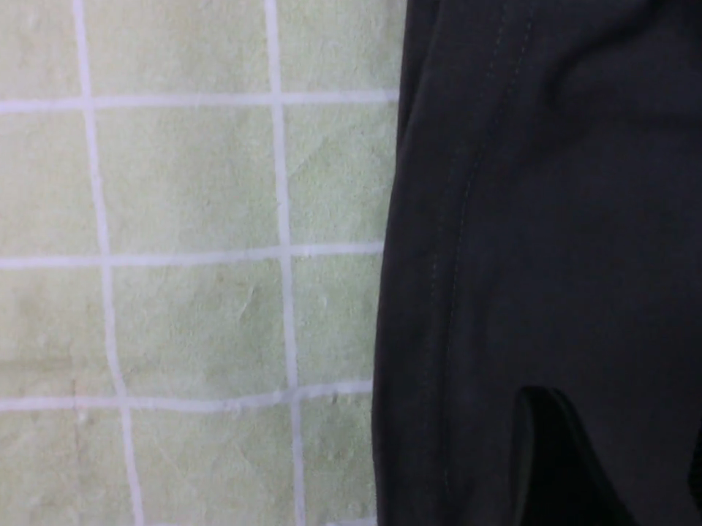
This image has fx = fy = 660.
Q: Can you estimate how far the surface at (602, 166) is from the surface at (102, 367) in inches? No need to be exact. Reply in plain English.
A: Somewhere around 6 inches.
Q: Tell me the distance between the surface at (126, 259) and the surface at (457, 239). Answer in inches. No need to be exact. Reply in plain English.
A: Close to 3 inches.
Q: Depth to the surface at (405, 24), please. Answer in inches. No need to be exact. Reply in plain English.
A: About 6 inches.
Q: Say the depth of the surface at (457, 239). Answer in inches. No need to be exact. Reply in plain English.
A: That's 7 inches.
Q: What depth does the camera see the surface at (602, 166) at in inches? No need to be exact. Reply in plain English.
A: 7 inches from the camera.
